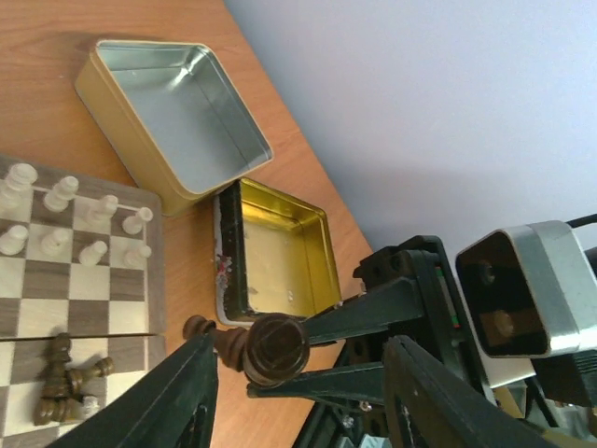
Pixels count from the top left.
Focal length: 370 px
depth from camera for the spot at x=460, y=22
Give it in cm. 58.9 centimetres
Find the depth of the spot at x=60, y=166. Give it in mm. 339 millimetres
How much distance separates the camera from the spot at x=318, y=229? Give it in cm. 55.7 centimetres
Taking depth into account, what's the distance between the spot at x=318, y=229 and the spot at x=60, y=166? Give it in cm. 34.1 centimetres
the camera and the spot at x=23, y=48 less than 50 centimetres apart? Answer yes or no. yes
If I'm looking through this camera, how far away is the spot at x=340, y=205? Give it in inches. 28.2 inches
